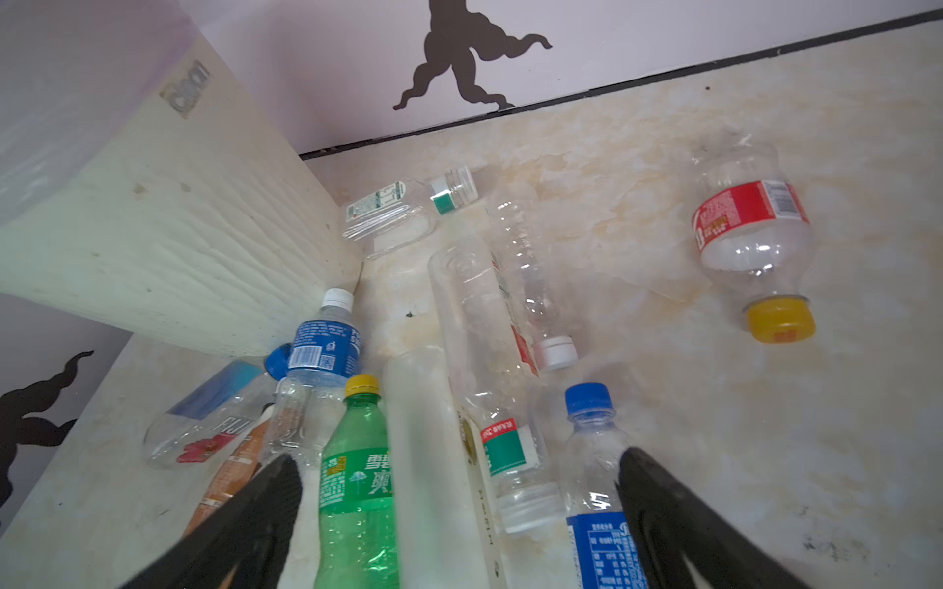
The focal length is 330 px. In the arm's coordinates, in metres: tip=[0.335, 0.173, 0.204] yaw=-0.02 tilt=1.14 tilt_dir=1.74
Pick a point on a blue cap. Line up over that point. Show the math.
Blue cap: pixel (587, 395)
Going straight down, the gripper lands at: (542, 503)
Offset right in the image: about 0.039 m
Offset up in the image: about 0.058 m
Image right, in the arm's axes = (cos(yaw), sin(yaw)) = (cos(-0.02), sin(-0.02)) = (1.000, -0.020)
Image up, in the arm's axes = (-sin(yaw), cos(yaw)) = (0.020, 1.000)
Move = offset right * image right + offset up * image up = 0.039 * (1.000, -0.020) + 0.058 * (0.020, 1.000) = (0.040, 0.057) m
New position = tip + move = (0.335, 0.173) + (0.040, 0.057) = (0.375, 0.230) m
Length of the move = sqrt(0.040^2 + 0.057^2) = 0.070 m
Lined up before moving (within 0.02 m)? 0.070 >= 0.02, so no
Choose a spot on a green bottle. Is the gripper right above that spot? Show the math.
Green bottle: pixel (355, 514)
Going straight down, the gripper lands at: (542, 503)
Offset right in the image: about -0.125 m
Offset up in the image: about -0.002 m
Image right, in the arm's axes = (cos(yaw), sin(yaw)) = (cos(-0.02), sin(-0.02)) = (1.000, -0.020)
Image up, in the arm's axes = (-sin(yaw), cos(yaw)) = (0.020, 1.000)
Move = offset right * image right + offset up * image up = -0.125 * (1.000, -0.020) + (-0.002) * (0.020, 1.000) = (-0.125, 0.001) m
New position = tip + move = (0.335, 0.173) + (-0.125, 0.001) = (0.210, 0.174) m
Length of the move = sqrt((-0.125)^2 + 0.001^2) = 0.125 m
Lined up (within 0.02 m)? 0.125 >= 0.02, so no
